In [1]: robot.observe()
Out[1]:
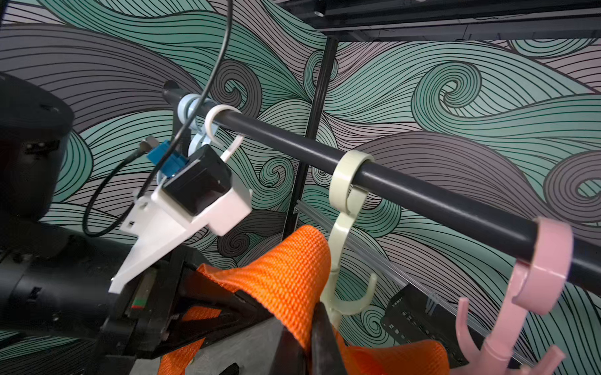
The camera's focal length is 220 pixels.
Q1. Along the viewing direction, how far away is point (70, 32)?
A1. 40.1 cm.

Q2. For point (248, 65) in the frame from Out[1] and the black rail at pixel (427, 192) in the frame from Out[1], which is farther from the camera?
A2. Point (248, 65) in the frame from Out[1].

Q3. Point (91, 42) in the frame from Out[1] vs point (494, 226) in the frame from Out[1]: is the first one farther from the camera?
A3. Yes.

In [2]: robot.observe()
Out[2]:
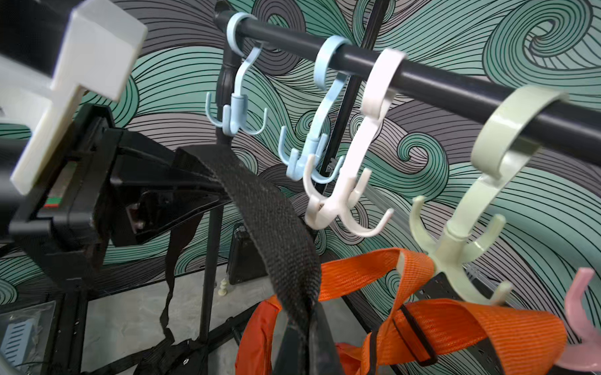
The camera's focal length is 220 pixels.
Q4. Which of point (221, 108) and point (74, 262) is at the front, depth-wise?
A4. Point (74, 262).

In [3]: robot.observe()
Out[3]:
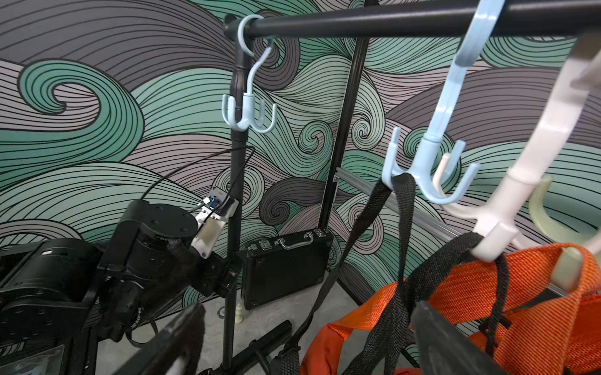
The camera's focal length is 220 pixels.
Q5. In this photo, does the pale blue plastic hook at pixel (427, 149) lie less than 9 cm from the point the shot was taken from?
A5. No.

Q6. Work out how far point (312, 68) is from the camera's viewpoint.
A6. 69.1 cm.

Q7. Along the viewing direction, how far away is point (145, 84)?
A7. 47.9 cm.

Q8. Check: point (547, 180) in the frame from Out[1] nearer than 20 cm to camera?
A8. No.

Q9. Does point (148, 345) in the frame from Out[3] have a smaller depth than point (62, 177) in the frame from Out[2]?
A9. Yes.

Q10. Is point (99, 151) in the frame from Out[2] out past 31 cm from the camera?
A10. No.

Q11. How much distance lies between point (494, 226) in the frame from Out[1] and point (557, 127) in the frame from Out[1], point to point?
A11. 49.8 cm.

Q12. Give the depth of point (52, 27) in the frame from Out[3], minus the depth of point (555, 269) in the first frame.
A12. 28.6 cm.

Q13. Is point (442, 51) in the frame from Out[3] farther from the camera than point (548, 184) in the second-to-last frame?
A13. Yes.

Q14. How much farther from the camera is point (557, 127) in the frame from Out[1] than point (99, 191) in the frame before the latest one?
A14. 28.7 cm.

